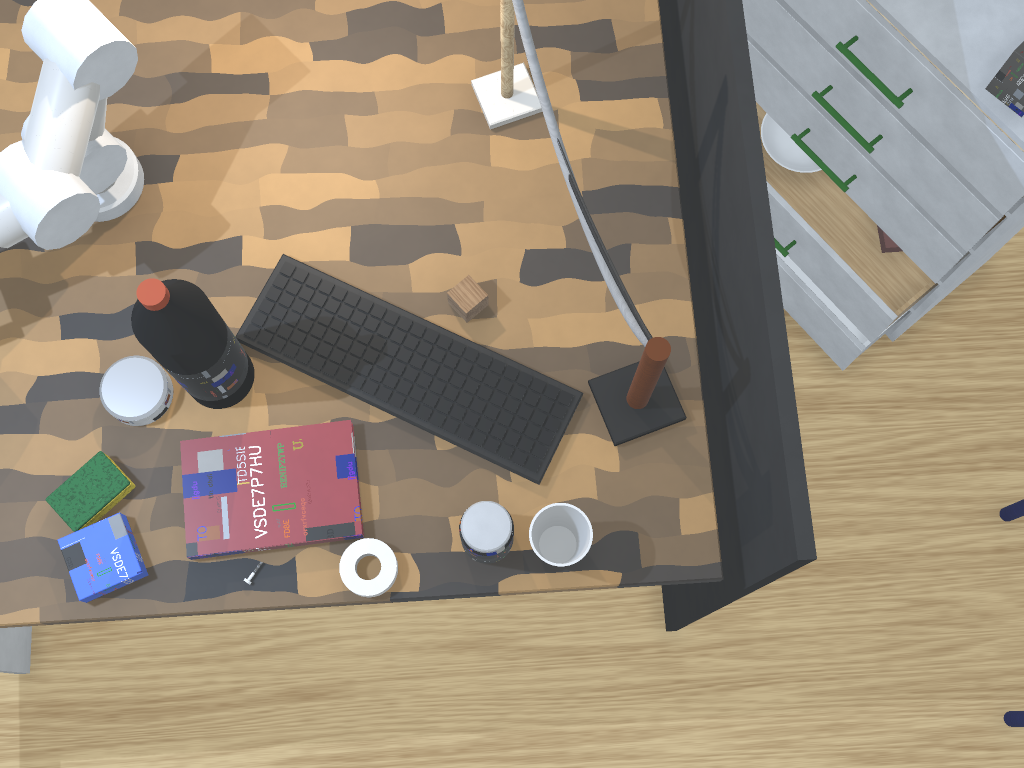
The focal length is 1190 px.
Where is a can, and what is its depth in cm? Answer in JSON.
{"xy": [136, 390], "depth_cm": 148.3}
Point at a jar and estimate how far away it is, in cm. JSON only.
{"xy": [486, 532], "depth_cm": 137.6}
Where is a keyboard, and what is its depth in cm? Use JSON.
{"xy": [410, 368], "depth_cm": 151.2}
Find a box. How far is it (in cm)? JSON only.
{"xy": [102, 557], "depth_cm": 143.3}
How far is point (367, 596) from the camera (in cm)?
144.0
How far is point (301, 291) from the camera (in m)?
1.539
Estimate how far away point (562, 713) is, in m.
2.181
